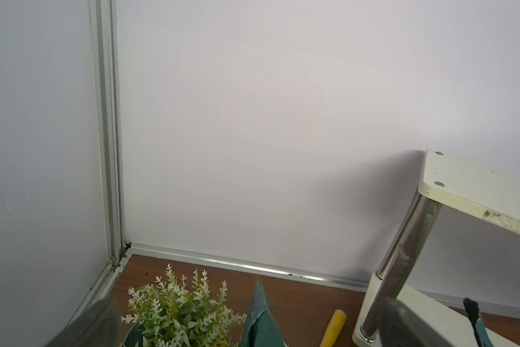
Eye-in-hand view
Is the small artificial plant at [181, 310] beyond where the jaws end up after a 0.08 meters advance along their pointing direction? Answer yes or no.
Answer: Yes.
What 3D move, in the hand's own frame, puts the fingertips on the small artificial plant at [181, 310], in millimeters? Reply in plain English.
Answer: In the gripper frame, the offset from the fingertips to the small artificial plant at [181, 310] is 74 millimeters left, 219 millimeters down and 139 millimeters forward.
